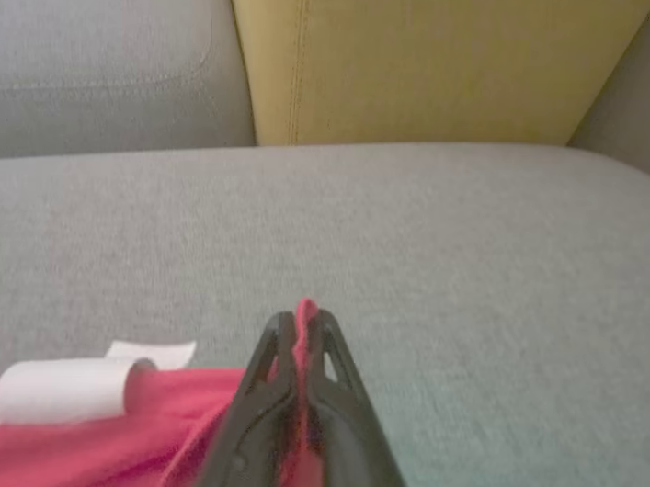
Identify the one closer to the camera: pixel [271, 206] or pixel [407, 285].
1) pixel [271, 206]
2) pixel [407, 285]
2) pixel [407, 285]
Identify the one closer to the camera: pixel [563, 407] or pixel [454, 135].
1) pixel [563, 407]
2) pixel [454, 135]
1) pixel [563, 407]
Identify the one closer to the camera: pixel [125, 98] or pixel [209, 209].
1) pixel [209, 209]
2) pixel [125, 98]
1) pixel [209, 209]
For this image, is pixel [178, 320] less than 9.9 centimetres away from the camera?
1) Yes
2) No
2) No
